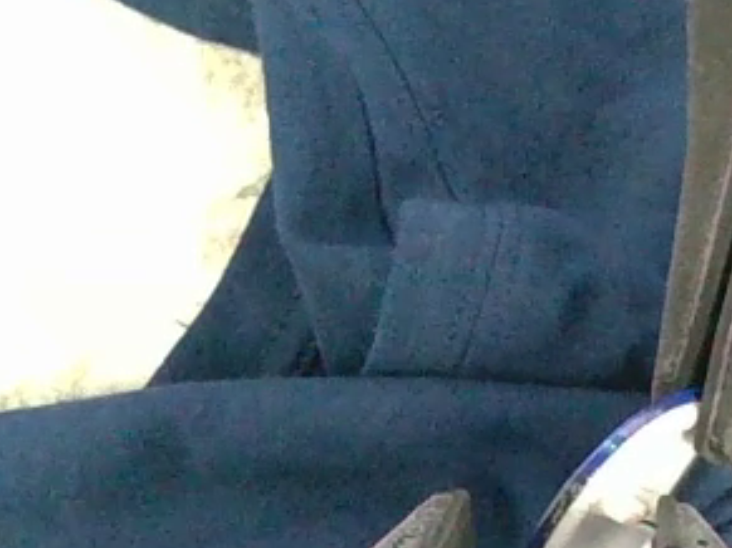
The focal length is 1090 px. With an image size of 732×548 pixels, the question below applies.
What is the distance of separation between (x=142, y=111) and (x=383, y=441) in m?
0.083

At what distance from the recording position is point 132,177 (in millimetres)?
219

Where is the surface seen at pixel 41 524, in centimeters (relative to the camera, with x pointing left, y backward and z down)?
(5.0, -18.3, 4.0)

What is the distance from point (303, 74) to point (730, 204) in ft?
0.293

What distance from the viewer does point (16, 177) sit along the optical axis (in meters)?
0.218

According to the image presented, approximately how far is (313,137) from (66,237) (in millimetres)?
53

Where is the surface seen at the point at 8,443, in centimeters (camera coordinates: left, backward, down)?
(5.5, -18.7, 2.8)

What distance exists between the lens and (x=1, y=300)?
0.213 meters

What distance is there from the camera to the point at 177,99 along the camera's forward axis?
0.223 meters

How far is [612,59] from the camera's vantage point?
22.1cm

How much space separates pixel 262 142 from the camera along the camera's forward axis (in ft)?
0.727

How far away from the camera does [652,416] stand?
0.444ft

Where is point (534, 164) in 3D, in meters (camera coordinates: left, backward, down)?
(-0.033, -0.213, -0.021)

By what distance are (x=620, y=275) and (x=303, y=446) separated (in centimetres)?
6.0

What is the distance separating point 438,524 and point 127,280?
105 millimetres

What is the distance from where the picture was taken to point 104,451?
18.6 centimetres

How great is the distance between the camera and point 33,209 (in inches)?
8.53
